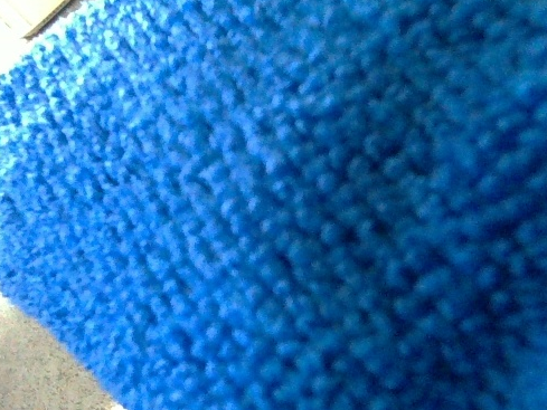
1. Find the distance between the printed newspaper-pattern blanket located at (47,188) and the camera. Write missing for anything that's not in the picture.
missing
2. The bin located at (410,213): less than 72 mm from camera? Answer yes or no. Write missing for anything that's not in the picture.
missing
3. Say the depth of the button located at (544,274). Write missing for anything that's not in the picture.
missing
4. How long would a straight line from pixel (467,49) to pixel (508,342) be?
approx. 33 mm
